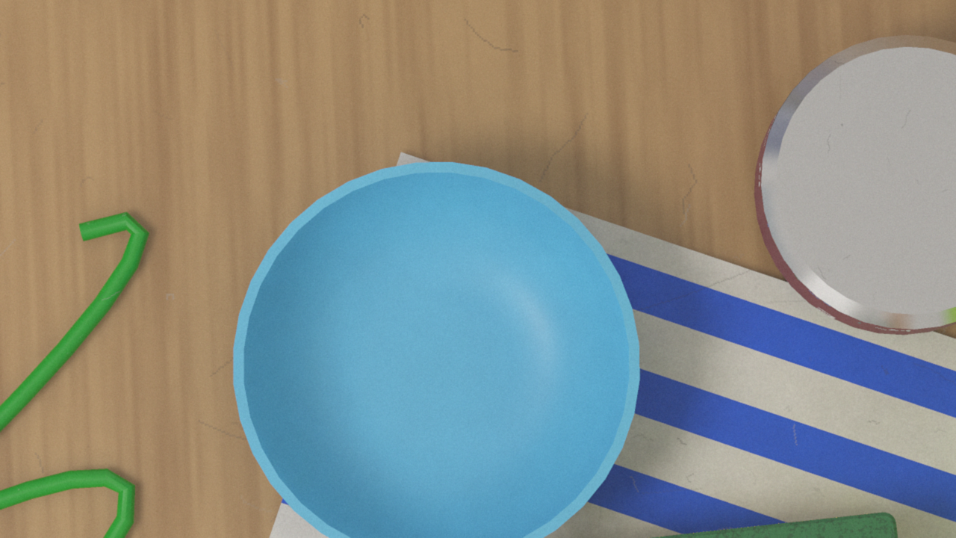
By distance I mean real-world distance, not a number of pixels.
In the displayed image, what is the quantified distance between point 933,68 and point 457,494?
0.185m

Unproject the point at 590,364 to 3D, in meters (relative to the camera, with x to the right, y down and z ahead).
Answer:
(0.033, 0.028, 1.079)

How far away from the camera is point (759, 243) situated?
1.098 meters

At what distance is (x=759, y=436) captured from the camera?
1091 millimetres

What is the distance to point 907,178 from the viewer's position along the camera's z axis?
106.2 cm

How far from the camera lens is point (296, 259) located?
107.3 cm

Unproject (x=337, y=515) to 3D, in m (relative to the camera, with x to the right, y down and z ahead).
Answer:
(-0.040, 0.071, 1.066)

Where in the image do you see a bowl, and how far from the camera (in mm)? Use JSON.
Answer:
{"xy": [436, 359], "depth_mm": 1089}

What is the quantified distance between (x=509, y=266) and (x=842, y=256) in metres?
0.099

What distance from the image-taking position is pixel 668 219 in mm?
1098

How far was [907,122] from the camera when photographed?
106.3 cm

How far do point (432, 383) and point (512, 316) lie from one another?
3.1 cm

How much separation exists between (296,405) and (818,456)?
6.07 inches

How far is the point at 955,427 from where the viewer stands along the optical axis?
3.581ft

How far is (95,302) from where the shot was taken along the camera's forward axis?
3.581ft
